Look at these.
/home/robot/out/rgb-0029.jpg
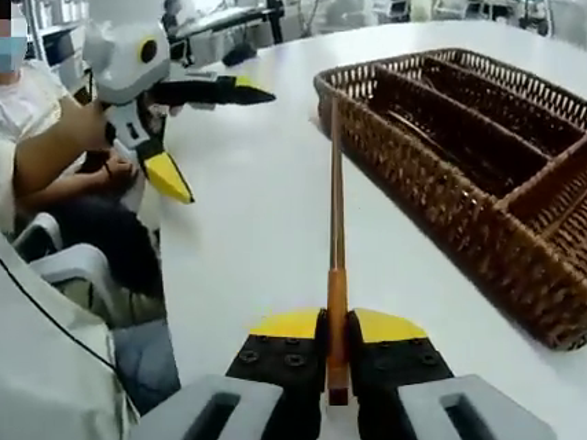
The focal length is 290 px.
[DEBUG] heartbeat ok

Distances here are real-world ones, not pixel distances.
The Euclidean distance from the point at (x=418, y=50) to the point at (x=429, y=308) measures 56.5 centimeters.
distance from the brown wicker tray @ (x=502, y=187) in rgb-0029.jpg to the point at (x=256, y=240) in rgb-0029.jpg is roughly 20.0 centimeters
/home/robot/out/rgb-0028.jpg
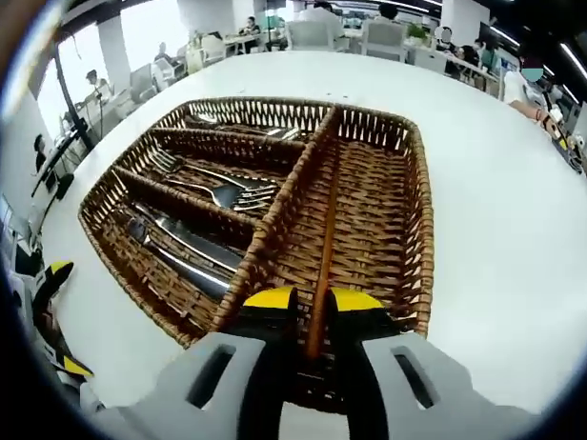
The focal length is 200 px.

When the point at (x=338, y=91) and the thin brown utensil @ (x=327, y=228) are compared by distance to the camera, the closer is the thin brown utensil @ (x=327, y=228).
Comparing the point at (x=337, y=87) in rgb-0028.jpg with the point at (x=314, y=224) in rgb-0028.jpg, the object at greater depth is the point at (x=337, y=87) in rgb-0028.jpg.
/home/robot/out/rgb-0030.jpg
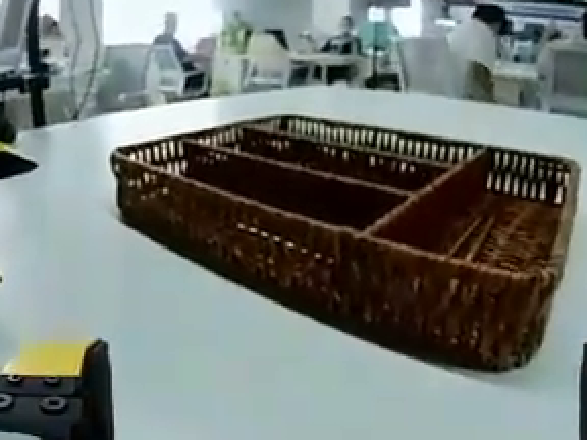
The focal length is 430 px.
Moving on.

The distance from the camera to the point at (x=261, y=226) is 24.6 centimeters.
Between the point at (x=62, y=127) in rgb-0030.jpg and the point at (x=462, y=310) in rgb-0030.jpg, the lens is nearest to the point at (x=462, y=310) in rgb-0030.jpg.
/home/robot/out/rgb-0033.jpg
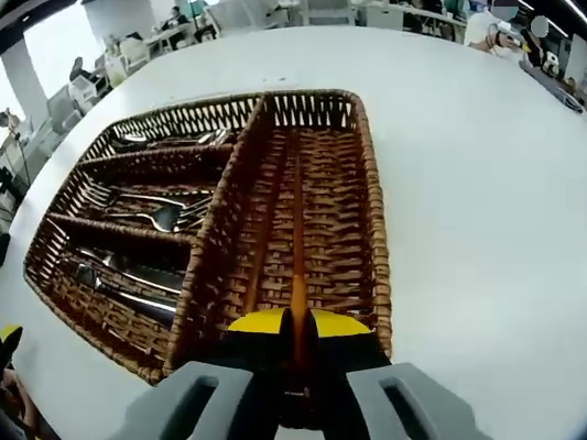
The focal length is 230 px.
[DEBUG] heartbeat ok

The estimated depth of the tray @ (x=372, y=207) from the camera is 12.1 centimeters.
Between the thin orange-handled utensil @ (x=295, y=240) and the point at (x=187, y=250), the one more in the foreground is the point at (x=187, y=250).
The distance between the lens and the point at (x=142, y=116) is 23.6 centimeters.
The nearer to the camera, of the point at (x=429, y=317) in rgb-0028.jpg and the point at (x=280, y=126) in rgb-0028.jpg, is the point at (x=429, y=317) in rgb-0028.jpg.
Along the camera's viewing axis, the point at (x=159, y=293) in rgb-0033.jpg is 15.1 centimeters out.
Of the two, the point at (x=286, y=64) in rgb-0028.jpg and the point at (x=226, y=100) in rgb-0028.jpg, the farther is the point at (x=286, y=64) in rgb-0028.jpg.
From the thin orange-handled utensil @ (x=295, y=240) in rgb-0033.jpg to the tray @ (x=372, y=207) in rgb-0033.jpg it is 6.1 centimeters.
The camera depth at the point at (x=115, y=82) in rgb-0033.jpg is 231.0 centimeters.
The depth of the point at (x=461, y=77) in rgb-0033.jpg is 34.8 centimeters.
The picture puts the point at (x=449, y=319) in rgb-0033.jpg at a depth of 12.4 centimeters.
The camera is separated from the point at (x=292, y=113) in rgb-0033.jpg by 22.8 centimeters.
